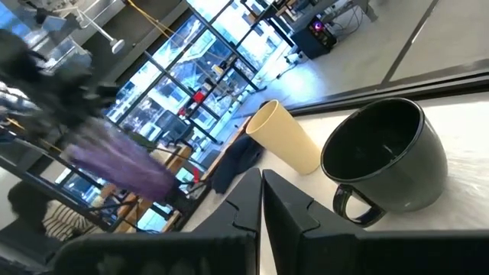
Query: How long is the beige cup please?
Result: 14.5 cm.
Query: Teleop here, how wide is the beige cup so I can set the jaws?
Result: 6.6 cm.
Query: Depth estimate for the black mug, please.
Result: 29.5 cm.
